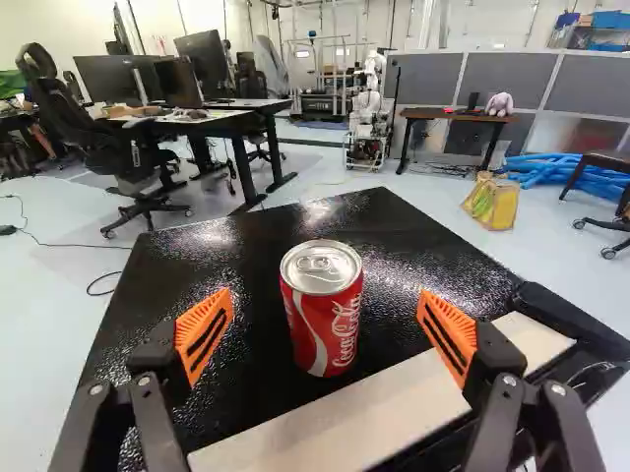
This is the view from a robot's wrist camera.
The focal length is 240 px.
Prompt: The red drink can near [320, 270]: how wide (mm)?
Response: Approximately 51 millimetres.

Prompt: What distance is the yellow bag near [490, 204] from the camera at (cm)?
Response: Approximately 179.4 centimetres.

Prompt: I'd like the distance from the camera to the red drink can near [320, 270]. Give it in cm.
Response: Approximately 15.2 centimetres.

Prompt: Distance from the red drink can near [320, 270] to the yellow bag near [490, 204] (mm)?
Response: Approximately 2109 millimetres.

